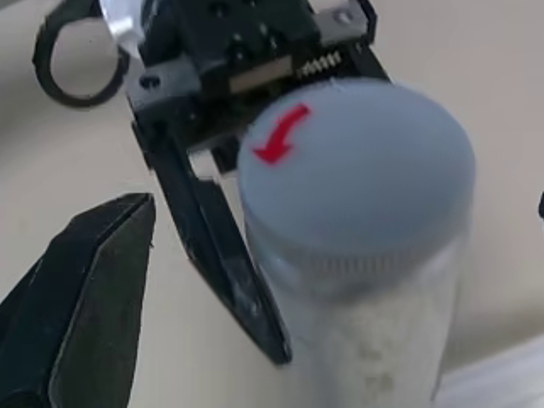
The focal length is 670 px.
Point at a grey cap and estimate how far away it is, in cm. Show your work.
Location: (358, 168)
Edge pixels: (239, 178), (473, 178)
Apparent size = 473 - 239 = 234 px
True size ~ 5.2 cm
Depth = focal length * true size / apparent size = 670 * 5.2 / 234 = 14.9 cm
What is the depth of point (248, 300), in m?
0.181
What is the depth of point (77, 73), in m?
0.461
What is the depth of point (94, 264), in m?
0.096
